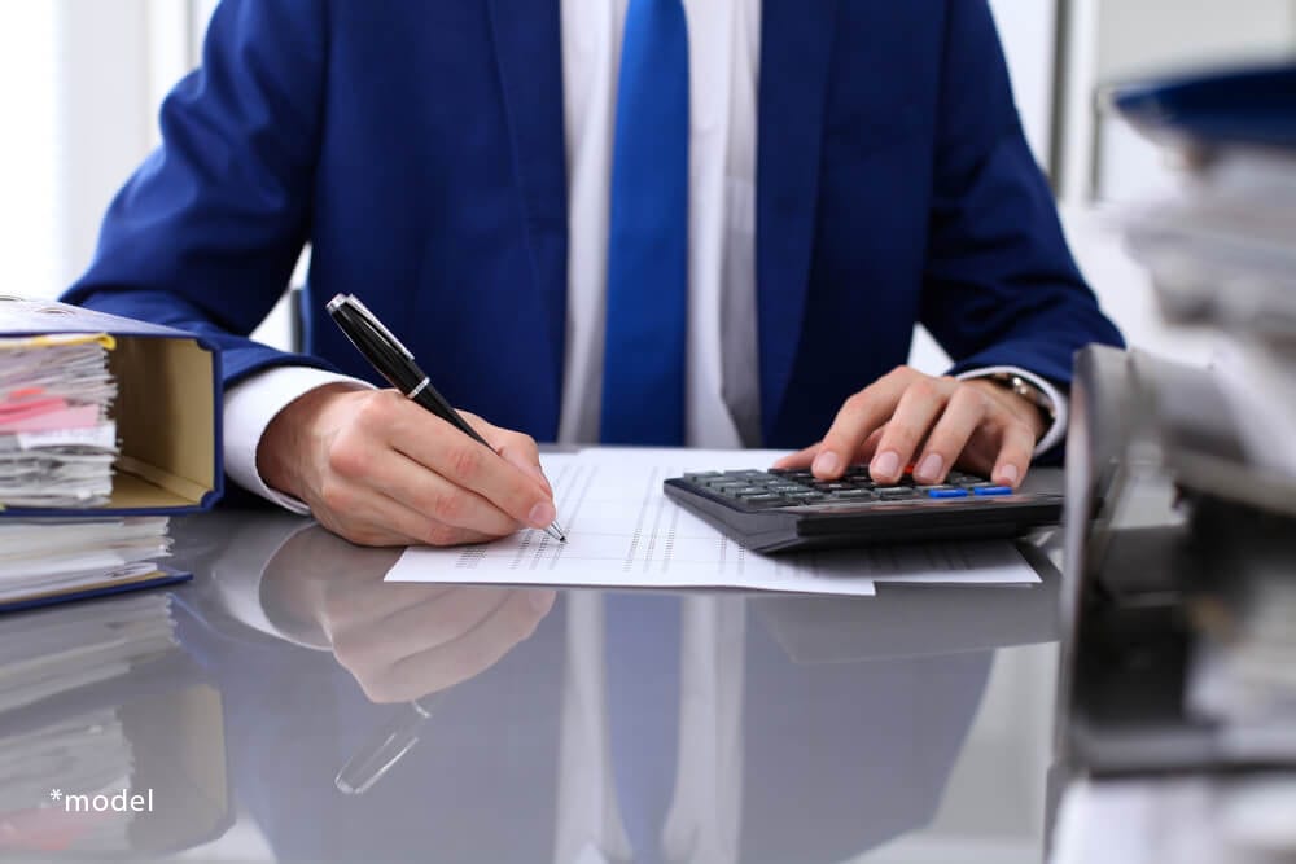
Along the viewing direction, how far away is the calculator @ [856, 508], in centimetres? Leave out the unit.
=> 71.6
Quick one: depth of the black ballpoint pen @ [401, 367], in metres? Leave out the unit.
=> 0.766
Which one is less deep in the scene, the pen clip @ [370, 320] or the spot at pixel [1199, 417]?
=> spot at pixel [1199, 417]
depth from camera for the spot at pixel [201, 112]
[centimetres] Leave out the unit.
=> 110.2
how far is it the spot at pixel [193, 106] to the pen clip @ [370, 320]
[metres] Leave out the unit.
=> 0.416
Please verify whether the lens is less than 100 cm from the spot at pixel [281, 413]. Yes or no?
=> Yes.
